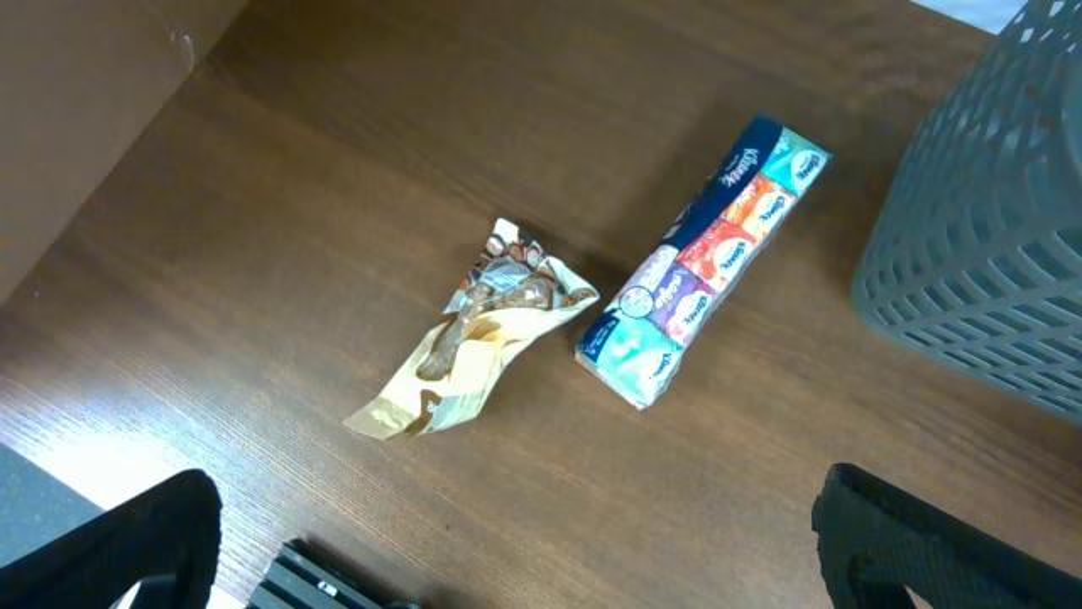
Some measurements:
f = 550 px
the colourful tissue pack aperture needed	69 millimetres
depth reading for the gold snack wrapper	438 millimetres
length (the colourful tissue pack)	265 millimetres
